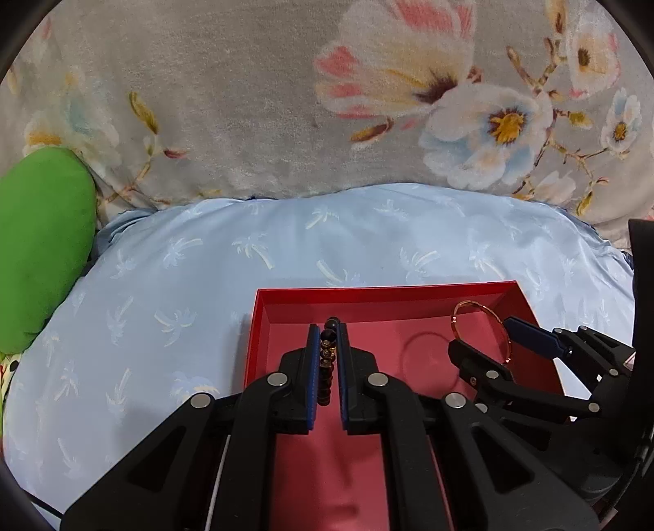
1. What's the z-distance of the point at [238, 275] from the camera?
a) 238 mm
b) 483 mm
a
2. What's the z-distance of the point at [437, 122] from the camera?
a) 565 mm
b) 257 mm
b
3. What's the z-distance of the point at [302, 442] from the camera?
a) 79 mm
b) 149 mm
b
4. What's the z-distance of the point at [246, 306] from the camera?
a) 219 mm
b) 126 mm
a
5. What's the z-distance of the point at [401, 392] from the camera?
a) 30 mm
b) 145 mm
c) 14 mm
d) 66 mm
d
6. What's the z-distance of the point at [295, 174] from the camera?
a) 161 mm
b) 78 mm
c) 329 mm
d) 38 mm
c
